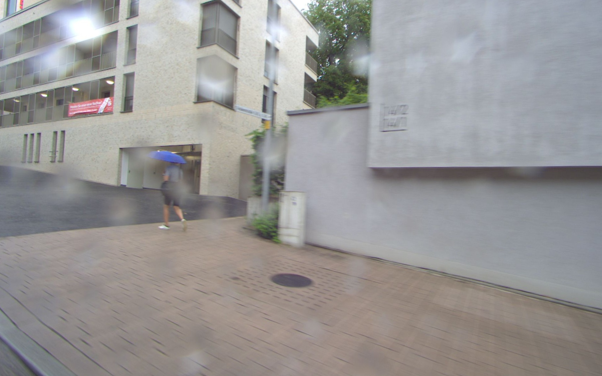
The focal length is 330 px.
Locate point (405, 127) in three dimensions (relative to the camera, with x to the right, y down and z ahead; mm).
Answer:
(2071, -1150, 6562)

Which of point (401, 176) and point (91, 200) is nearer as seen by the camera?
point (401, 176)

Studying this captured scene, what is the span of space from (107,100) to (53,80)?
701 centimetres

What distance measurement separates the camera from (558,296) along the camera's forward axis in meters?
5.44

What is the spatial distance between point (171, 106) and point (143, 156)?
17.3 feet

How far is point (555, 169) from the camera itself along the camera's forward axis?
5572 mm

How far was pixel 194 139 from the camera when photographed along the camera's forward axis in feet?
57.5

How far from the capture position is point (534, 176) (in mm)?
5731

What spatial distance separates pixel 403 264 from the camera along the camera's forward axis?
262 inches

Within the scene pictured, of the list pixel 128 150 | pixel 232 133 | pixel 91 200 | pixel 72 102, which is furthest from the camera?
pixel 72 102

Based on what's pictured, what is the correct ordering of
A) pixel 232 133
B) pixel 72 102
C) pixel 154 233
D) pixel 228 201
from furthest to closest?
pixel 72 102 > pixel 232 133 > pixel 228 201 > pixel 154 233

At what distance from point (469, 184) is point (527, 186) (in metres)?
0.91

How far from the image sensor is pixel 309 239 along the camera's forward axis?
7805 mm

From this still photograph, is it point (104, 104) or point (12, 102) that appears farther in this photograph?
point (12, 102)

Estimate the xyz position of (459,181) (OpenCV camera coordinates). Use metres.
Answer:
(3.03, -0.12, 6.30)

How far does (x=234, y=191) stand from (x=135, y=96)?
8.50 meters

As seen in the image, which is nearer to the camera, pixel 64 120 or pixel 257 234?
pixel 257 234

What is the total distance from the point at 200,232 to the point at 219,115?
10994 millimetres

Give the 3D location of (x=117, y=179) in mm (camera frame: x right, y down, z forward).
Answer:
(-11424, -521, 20360)

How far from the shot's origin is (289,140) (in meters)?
8.25

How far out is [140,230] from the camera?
753 centimetres

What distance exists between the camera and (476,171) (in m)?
6.17

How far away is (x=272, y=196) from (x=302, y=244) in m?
1.70
